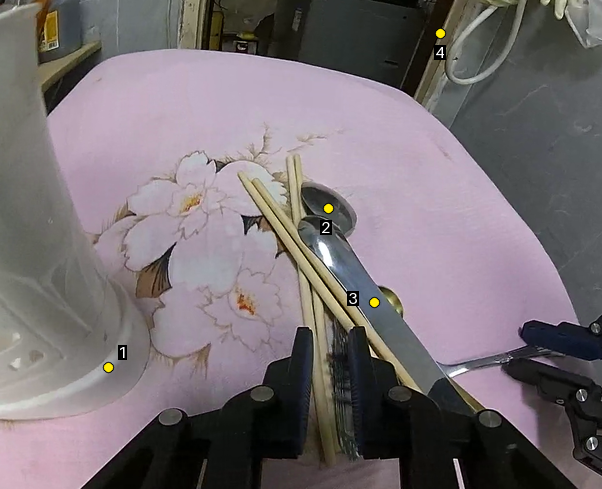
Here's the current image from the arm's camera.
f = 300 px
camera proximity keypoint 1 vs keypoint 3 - Keypoint 1
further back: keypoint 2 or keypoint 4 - Keypoint 4
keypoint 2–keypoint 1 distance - 14.6 cm
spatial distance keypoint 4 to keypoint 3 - 92.5 cm
